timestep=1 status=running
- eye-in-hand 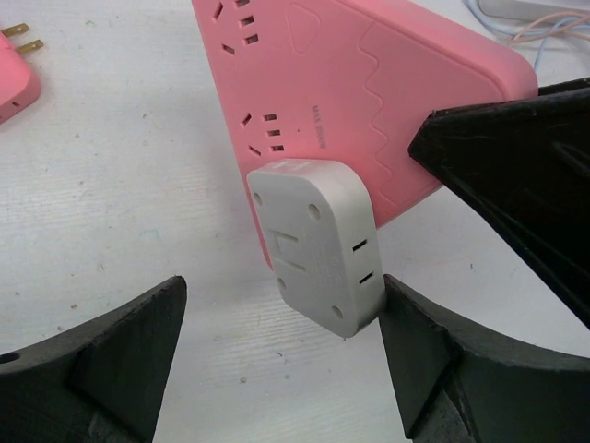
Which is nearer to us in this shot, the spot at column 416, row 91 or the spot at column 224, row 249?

The spot at column 416, row 91.

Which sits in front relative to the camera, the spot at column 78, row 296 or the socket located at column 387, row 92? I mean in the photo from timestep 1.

The socket located at column 387, row 92.

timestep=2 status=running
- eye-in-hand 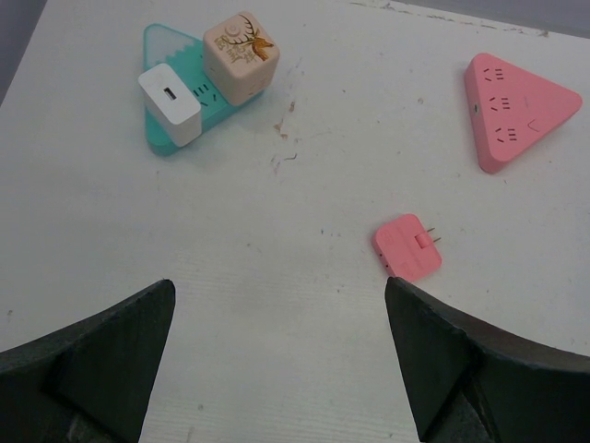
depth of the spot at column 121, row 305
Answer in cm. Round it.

11 centimetres.

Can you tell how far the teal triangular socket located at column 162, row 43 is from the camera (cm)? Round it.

37 centimetres.

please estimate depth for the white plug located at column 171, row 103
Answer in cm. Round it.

31 centimetres.

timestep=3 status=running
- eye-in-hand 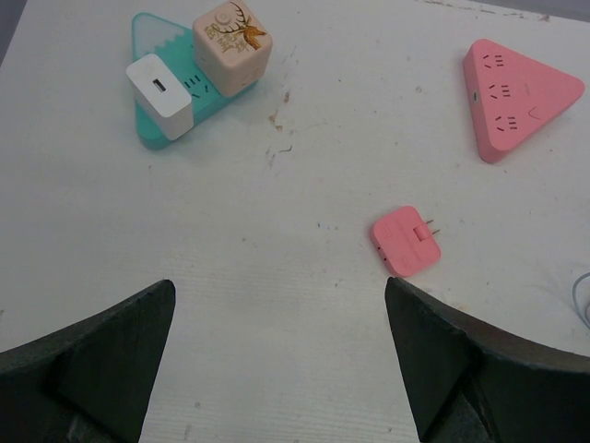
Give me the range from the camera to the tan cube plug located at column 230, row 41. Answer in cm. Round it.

32 centimetres.

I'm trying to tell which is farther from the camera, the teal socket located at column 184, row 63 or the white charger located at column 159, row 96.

The teal socket.

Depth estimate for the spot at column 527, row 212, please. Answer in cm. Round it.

40 centimetres.

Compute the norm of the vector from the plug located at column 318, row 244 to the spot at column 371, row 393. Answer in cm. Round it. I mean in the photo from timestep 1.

21 centimetres.

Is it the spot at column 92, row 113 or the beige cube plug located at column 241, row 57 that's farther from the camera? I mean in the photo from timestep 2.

The spot at column 92, row 113.

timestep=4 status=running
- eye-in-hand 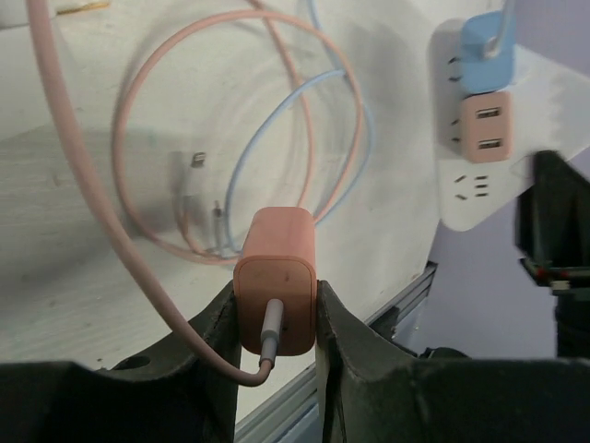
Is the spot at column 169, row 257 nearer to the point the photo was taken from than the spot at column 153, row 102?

Nope.

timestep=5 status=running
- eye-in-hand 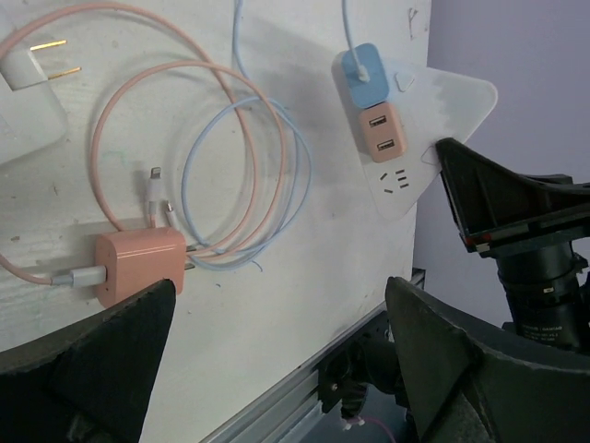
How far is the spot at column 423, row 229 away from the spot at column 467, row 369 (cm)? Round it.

67 centimetres.

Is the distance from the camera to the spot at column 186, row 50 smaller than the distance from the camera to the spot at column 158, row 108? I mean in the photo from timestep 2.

Nope.

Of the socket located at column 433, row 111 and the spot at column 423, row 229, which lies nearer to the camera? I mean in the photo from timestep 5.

The socket located at column 433, row 111.

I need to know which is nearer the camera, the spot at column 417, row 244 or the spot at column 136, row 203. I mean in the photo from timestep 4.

The spot at column 136, row 203.

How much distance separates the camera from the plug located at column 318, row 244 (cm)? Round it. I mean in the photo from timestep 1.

12 centimetres.

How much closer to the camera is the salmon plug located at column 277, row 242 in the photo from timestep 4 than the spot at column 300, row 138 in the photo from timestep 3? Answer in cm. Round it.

28 centimetres.

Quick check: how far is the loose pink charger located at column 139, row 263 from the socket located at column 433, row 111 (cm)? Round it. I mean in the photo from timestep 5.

24 centimetres.

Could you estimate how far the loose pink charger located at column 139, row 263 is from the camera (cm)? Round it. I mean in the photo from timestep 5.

19 centimetres.

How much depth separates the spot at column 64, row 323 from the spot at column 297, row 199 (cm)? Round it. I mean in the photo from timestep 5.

16 centimetres.

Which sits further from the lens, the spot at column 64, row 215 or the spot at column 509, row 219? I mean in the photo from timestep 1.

The spot at column 64, row 215.

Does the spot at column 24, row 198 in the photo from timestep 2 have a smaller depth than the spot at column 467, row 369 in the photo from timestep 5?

Nope.

